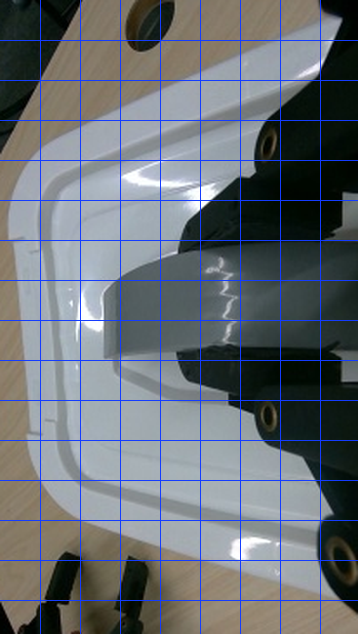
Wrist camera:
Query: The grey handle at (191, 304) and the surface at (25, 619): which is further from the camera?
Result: surface at (25, 619)
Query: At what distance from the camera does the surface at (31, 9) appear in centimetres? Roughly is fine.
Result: 133
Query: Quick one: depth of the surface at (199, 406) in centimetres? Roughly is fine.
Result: 19
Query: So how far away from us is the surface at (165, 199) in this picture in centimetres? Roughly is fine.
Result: 19
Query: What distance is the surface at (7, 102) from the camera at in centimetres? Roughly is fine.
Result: 140
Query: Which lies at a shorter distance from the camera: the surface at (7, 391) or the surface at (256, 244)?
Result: surface at (256, 244)
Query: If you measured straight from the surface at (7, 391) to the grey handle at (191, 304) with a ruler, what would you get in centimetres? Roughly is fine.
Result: 39
